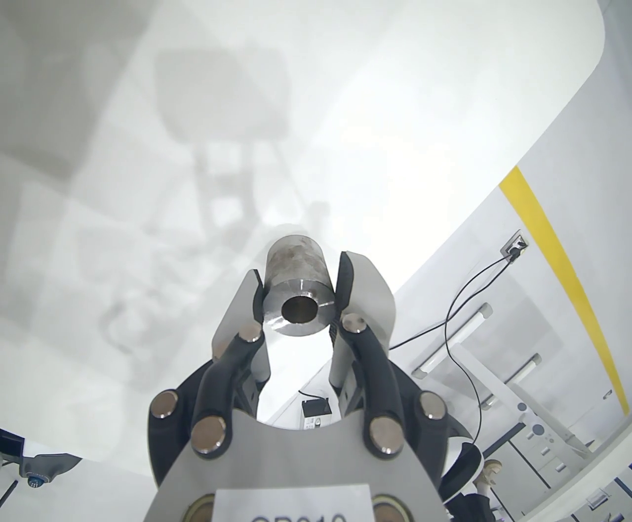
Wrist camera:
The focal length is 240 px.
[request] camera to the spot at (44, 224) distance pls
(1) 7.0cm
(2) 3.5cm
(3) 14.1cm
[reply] 3
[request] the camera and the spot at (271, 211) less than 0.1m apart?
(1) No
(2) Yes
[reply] 1
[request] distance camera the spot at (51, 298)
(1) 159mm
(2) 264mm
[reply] 1
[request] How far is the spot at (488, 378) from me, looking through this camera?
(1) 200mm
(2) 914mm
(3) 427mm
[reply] 2
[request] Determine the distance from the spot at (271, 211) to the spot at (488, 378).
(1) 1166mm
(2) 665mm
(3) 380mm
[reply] 1
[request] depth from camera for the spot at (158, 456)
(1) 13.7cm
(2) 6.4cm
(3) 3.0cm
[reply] 2
